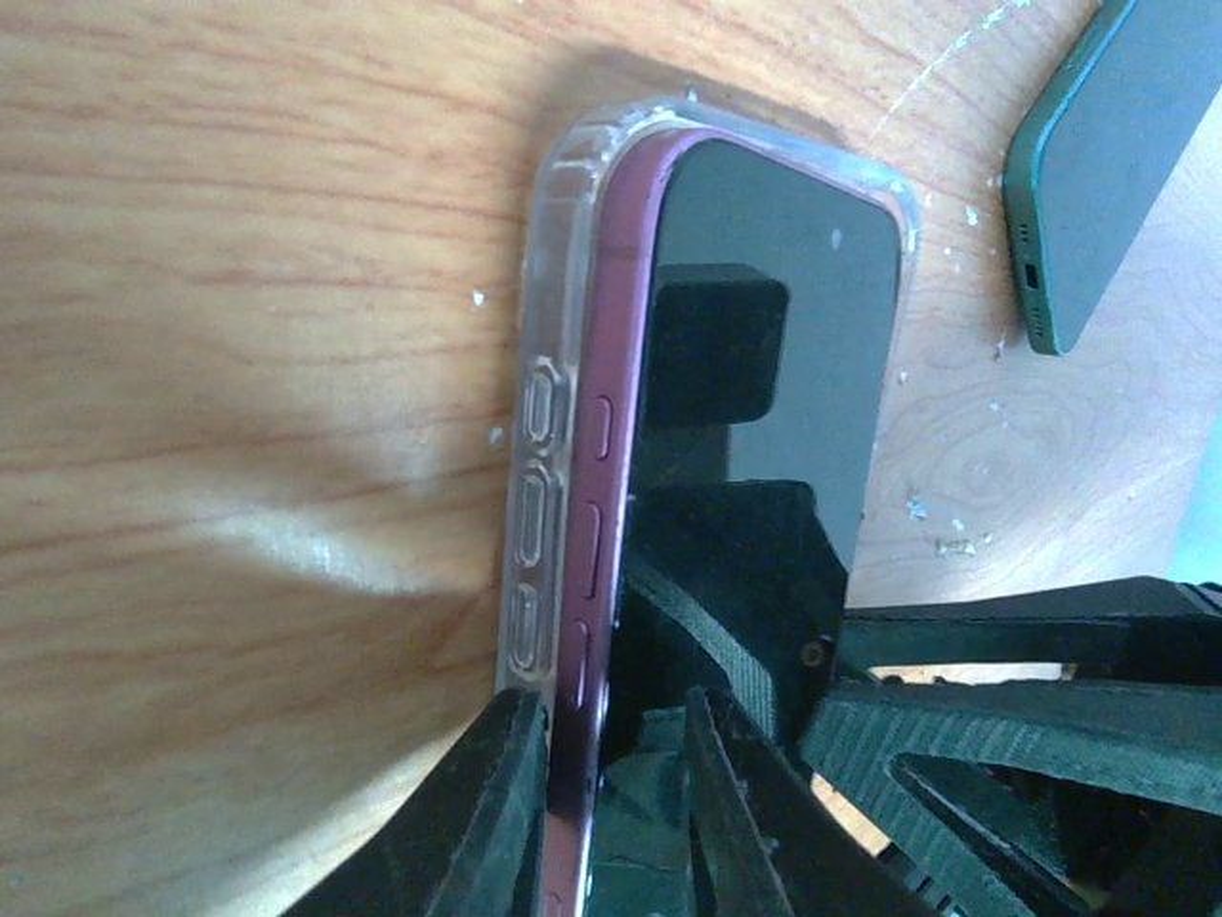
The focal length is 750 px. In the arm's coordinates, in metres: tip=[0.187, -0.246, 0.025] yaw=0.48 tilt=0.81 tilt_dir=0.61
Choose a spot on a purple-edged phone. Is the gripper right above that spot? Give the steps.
Purple-edged phone: at (739, 285)
Spot straight below the gripper: (615, 734)
Error right in the image ≈ 0.021 m
Error up in the image ≈ 0.054 m
Image right, in the arm's axes = (cos(yaw), sin(yaw)) = (cos(0.48), sin(0.48)) = (0.887, 0.462)
Image up, in the arm's axes = (-sin(yaw), cos(yaw)) = (-0.462, 0.887)
Move = error right × image right + error up × image up = 0.021 × (0.887, 0.462) + 0.054 × (-0.462, 0.887) = (-0.006, 0.058) m
Target = tip + move = (0.187, -0.246) + (-0.006, 0.058) = (0.181, -0.188) m
Length of the move = √((-0.006)² + 0.058²) = 0.058 m
Lined up (within 0.02 m)? 0.058 ≥ 0.02, so no
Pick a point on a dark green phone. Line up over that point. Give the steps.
Dark green phone: at (1096, 148)
Spot straight below the gripper: (615, 734)
Error right in the image ≈ 0.181 m
Error up in the image ≈ 0.076 m
Image right, in the arm's axes = (cos(yaw), sin(yaw)) = (cos(0.48), sin(0.48)) = (0.887, 0.462)
Image up, in the arm's axes = (-sin(yaw), cos(yaw)) = (-0.462, 0.887)
Move = error right × image right + error up × image up = 0.181 × (0.887, 0.462) + 0.076 × (-0.462, 0.887) = (0.125, 0.151) m
Target = tip + move = (0.187, -0.246) + (0.125, 0.151) = (0.312, -0.095) m
Length of the move = √(0.125² + 0.151²) = 0.196 m
Lined up before the move (within 0.02 m)? 0.196 ≥ 0.02, so no
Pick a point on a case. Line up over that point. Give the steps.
Case: at (569, 180)
Spot straight below the gripper: (615, 734)
Error right in the image ≈ 0.003 m
Error up in the image ≈ 0.066 m
Image right, in the arm's axes = (cos(yaw), sin(yaw)) = (cos(0.48), sin(0.48)) = (0.887, 0.462)
Image up, in the arm's axes = (-sin(yaw), cos(yaw)) = (-0.462, 0.887)
Move = error right × image right + error up × image up = 0.003 × (0.887, 0.462) + 0.066 × (-0.462, 0.887) = (-0.028, 0.060) m
Target = tip + move = (0.187, -0.246) + (-0.028, 0.060) = (0.159, -0.186) m
Length of the move = √((-0.028)² + 0.060²) = 0.066 m
Lined up before the move (within 0.02 m)? 0.066 ≥ 0.02, so no
